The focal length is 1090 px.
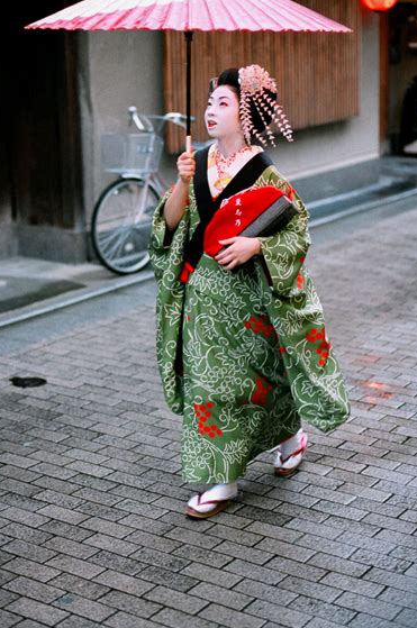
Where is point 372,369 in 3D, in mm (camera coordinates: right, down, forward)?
(1168, 392, 7800)

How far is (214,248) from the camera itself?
5.34 metres

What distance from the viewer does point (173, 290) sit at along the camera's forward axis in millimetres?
5586

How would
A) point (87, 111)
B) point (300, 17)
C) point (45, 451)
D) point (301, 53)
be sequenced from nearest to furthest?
point (300, 17) → point (45, 451) → point (87, 111) → point (301, 53)

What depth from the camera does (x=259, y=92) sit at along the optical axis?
5232 mm

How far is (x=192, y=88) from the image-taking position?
11150 millimetres

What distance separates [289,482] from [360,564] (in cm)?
98

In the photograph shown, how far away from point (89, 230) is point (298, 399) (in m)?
5.53

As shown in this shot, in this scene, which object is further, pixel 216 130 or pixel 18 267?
pixel 18 267

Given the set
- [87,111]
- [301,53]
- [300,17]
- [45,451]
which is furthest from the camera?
[301,53]

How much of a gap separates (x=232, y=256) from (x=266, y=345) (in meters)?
0.57

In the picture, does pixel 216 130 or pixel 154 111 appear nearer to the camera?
pixel 216 130

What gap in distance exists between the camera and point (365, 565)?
198 inches

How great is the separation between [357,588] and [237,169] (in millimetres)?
2039

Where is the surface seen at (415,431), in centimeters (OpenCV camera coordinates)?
(125, 71, 664)

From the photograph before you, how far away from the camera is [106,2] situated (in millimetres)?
5270

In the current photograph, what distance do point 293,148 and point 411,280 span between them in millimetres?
3879

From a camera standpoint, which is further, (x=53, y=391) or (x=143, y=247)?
(x=143, y=247)

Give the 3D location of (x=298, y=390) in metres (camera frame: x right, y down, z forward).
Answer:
(0.44, 0.38, 5.41)

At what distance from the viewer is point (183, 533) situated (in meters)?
5.38

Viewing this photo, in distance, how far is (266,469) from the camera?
6167mm

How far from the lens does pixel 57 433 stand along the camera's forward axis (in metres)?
6.65

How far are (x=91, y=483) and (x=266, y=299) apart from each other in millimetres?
1482
